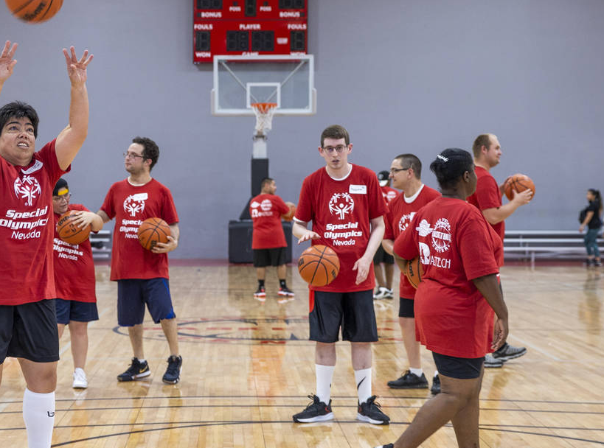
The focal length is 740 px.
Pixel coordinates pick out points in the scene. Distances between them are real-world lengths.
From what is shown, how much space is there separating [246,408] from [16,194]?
8.51ft

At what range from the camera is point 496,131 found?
18.3 meters

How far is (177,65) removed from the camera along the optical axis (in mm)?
17964

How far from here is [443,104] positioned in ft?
59.8

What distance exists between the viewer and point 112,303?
422 inches

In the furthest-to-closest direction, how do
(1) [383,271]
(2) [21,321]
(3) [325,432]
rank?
(1) [383,271] → (3) [325,432] → (2) [21,321]

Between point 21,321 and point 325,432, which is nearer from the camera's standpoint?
point 21,321

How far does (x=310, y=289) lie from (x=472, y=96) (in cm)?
1439

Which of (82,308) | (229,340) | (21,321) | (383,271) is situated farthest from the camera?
(383,271)

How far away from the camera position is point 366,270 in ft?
15.6

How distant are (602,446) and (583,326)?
4.76 meters

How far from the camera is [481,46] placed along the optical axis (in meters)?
18.3

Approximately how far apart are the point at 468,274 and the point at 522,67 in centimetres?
1605

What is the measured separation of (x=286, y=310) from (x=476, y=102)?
1018cm

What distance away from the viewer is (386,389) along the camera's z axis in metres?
5.78

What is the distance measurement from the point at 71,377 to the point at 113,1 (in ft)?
45.2

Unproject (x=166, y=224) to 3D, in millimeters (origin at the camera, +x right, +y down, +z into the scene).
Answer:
(-1064, 4, 5809)

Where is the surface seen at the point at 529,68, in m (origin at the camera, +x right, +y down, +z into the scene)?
(5.53, -3.78, 18.29)

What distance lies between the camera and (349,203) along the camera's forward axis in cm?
491

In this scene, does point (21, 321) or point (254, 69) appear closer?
point (21, 321)

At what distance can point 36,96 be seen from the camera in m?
17.8

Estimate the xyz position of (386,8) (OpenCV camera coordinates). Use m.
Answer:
(2.05, -5.21, 18.16)
